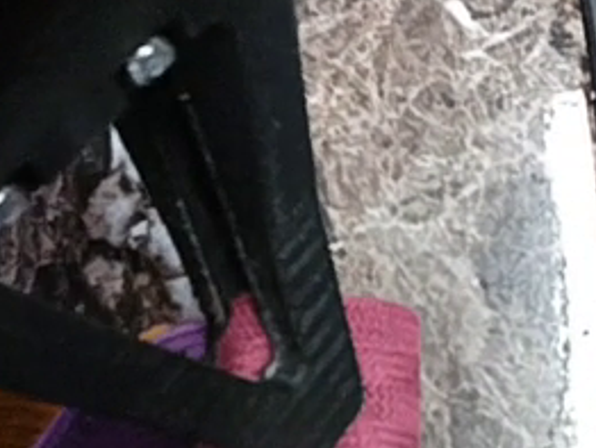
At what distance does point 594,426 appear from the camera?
131mm

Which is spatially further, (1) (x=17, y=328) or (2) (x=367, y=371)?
(2) (x=367, y=371)

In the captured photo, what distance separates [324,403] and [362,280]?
0.039 metres

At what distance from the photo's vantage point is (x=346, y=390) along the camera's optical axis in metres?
0.111

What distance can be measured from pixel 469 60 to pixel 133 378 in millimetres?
103

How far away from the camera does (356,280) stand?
144mm

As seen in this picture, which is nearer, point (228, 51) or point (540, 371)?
point (228, 51)

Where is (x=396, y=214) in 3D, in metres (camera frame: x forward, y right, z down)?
(0.147, 0.019, -0.002)

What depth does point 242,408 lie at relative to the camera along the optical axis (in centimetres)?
9.7

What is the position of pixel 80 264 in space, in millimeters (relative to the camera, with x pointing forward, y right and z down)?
(150, -43, 8)

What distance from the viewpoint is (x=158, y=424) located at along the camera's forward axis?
0.089 meters

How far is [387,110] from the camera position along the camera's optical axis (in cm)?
15.4

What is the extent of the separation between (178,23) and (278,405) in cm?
5.2

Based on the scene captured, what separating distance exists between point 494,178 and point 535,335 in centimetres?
3.1

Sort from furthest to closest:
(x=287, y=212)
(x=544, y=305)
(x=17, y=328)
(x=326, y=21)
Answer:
(x=326, y=21) → (x=544, y=305) → (x=287, y=212) → (x=17, y=328)

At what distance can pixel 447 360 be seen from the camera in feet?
0.451

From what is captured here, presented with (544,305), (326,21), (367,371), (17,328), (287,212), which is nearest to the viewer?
(17,328)

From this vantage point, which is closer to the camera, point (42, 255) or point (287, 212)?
point (287, 212)

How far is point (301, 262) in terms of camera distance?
0.100m

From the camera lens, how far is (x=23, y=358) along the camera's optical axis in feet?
0.241

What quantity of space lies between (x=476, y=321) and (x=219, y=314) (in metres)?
0.053

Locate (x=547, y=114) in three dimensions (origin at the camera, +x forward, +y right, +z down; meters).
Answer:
(0.151, 0.050, -0.023)
